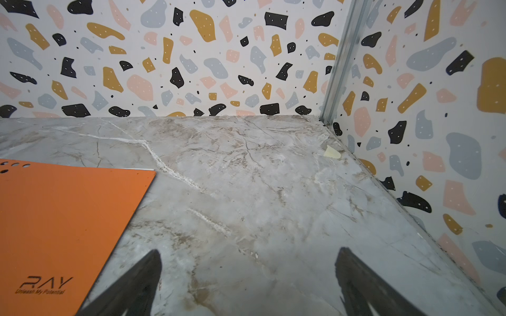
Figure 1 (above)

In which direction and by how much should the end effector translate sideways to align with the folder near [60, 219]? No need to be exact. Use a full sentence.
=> Measured sideways from the fingers, the position of the folder near [60, 219] is 23 centimetres to the left.
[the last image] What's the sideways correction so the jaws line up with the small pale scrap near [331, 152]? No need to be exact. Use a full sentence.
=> The left-right offset of the small pale scrap near [331, 152] with respect to the end effector is 17 centimetres to the right.
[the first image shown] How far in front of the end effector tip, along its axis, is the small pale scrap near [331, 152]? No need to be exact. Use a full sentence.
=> The approach depth from the fingertips to the small pale scrap near [331, 152] is about 26 centimetres.
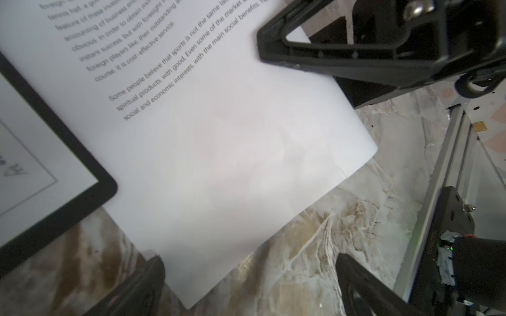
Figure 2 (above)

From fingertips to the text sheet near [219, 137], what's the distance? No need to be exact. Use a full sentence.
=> Measured at the fingertips, my distance to the text sheet near [219, 137] is 7 centimetres.
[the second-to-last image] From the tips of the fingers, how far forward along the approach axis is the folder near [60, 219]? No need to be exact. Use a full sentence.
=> Projected onto the approach axis, the distance from the fingertips to the folder near [60, 219] comes to 10 centimetres.
